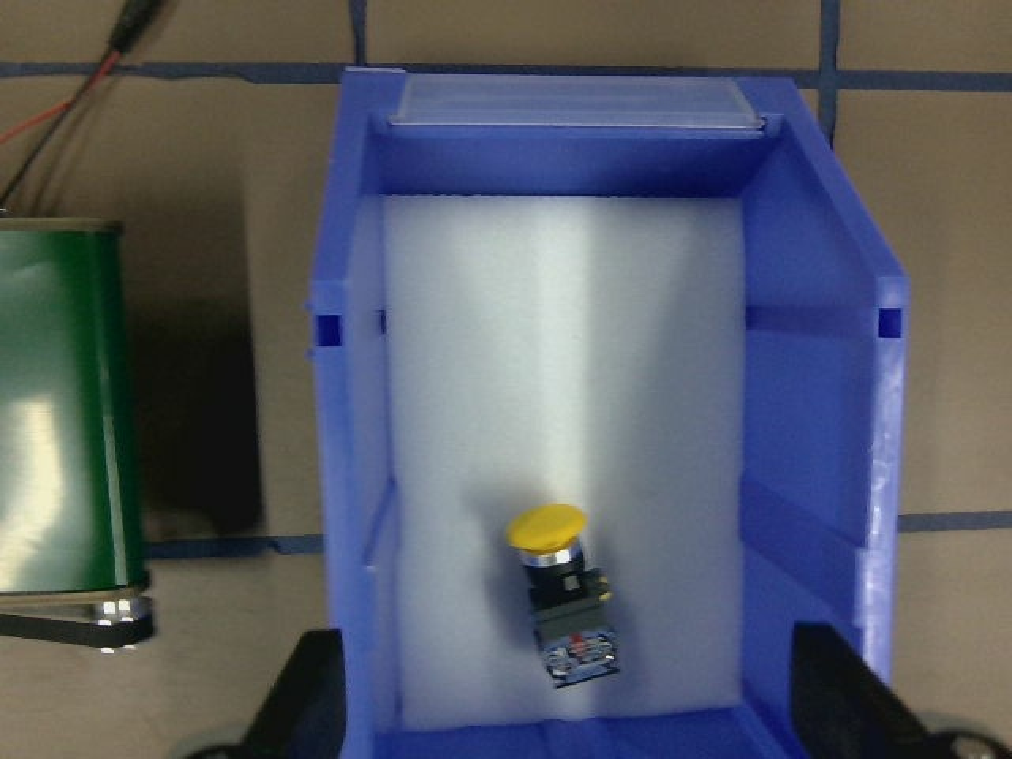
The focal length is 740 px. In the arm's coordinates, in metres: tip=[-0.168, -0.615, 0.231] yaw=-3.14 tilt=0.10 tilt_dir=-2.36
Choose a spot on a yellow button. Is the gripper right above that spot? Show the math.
Yellow button: at (546, 528)
Going straight down, the gripper lands at: (506, 482)
Error right in the picture ≈ 0.016 m
Error up in the picture ≈ -0.018 m
Picture right, in the arm's axes = (cos(yaw), sin(yaw)) = (cos(-3.14), sin(-3.14)) = (-1.000, -0.002)
Picture up, in the arm's axes = (-sin(yaw), cos(yaw)) = (0.002, -1.000)
Move = error right × picture right + error up × picture up = 0.016 × (-1.000, -0.002) + (-0.018) × (0.002, -1.000) = (-0.016, 0.018) m
Target = tip + move = (-0.168, -0.615) + (-0.016, 0.018) = (-0.184, -0.597) m
Length of the move = √((-0.016)² + 0.018²) = 0.024 m
Lined up (within 0.02 m)? 0.024 ≥ 0.02, so no
